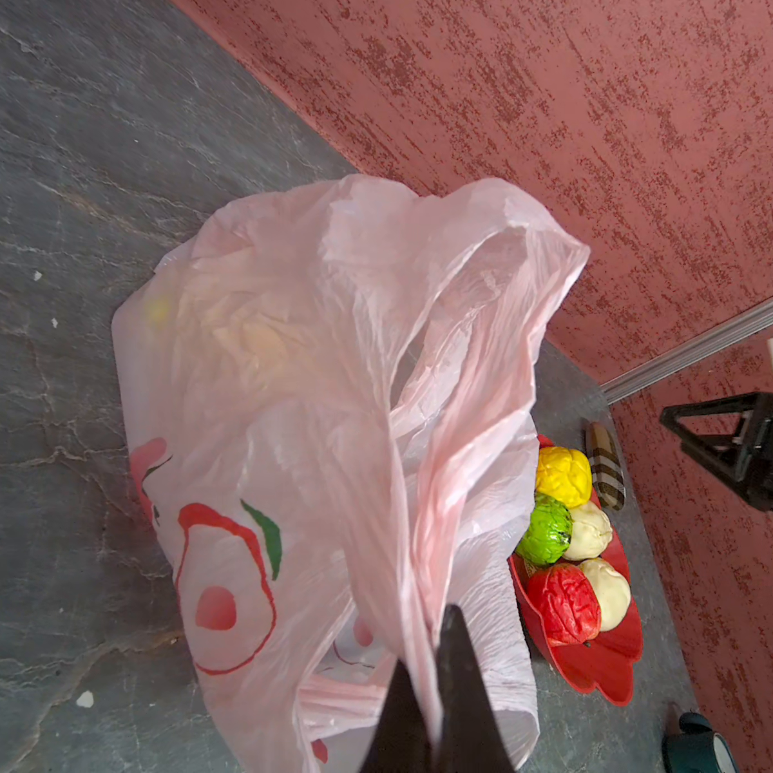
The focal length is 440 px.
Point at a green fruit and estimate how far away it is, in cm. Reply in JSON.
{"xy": [545, 540], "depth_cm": 44.0}
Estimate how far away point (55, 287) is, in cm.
25.5
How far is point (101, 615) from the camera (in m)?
0.208
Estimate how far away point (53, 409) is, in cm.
22.9
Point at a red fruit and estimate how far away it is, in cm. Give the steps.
Location: (562, 594)
Opposite edges: (541, 616), (594, 592)
Apparent size = sqrt((594 - 541)^2 + (616 - 592)^2) = 58 px
Actual size: about 5.8 cm
Distance from the camera = focal length * actual size / apparent size = 440 * 5.8 / 58 = 44.0 cm
